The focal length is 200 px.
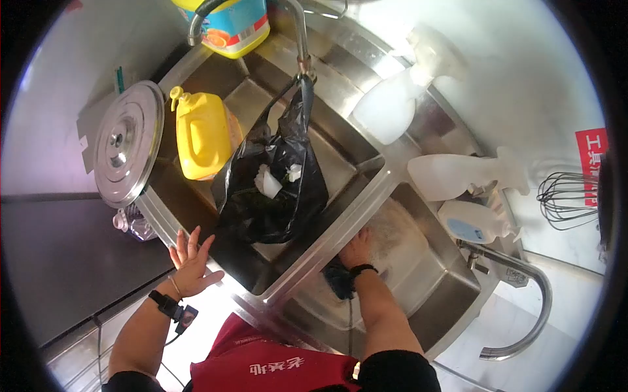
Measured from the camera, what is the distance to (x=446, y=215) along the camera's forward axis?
368 millimetres

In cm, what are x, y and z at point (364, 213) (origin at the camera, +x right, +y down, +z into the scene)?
(11.6, 2.8, 39.1)

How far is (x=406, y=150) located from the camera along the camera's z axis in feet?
1.265

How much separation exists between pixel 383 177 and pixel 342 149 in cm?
22.2

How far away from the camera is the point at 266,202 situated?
584 mm

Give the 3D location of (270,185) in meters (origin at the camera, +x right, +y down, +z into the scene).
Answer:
(-0.098, -0.039, 0.548)

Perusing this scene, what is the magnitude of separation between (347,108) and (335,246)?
284mm

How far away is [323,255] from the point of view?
39.1 cm

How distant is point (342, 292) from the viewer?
1.933 feet

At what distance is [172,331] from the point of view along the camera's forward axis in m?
0.259

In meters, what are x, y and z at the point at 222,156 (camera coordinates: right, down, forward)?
(-0.179, -0.092, 0.397)

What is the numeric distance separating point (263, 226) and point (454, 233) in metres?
0.476

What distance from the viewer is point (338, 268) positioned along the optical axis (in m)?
0.573

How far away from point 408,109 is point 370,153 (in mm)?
319

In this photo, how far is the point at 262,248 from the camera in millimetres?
624

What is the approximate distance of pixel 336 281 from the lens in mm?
590
